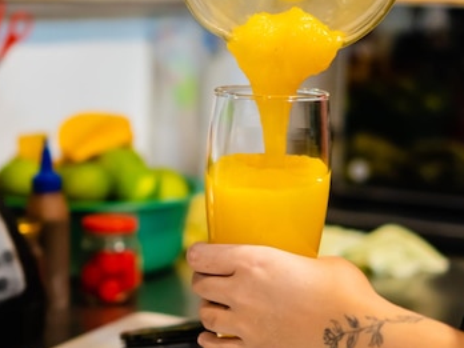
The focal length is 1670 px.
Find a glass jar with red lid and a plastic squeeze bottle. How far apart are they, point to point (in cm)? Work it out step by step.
Glass jar with red lid: pixel (111, 256), depth ≈ 185.1 cm
Plastic squeeze bottle: pixel (52, 231), depth ≈ 179.9 cm
Gap across the image ≈ 6.8 cm
Depth gap = 185.1 − 179.9 = 5.2 cm
Distance = √(gap across the image² + depth gap²) = √(6.8² + 5.2²) = 8.6 cm
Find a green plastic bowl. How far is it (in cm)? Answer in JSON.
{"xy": [150, 227], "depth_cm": 195.3}
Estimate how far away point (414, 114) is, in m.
2.271
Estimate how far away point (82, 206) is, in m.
1.909
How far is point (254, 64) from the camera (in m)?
1.428
